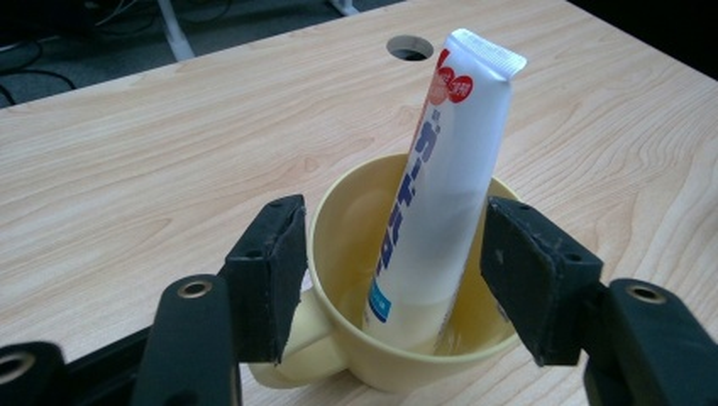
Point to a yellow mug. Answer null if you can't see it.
column 410, row 371
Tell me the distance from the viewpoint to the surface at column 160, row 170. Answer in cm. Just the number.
27.1
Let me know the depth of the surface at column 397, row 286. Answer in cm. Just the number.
14.2
